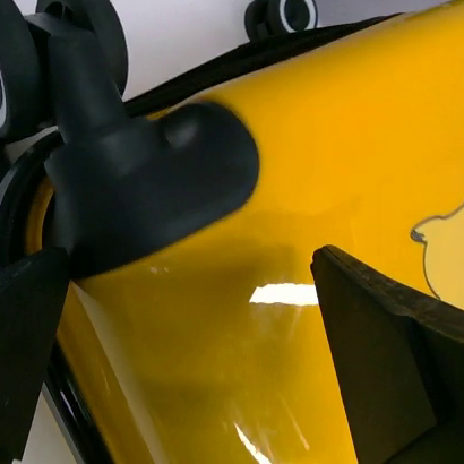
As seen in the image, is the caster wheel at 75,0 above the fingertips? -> yes
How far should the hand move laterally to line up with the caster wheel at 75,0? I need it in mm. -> left: 39 mm
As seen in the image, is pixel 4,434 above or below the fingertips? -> below
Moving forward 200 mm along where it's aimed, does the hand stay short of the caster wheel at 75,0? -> no
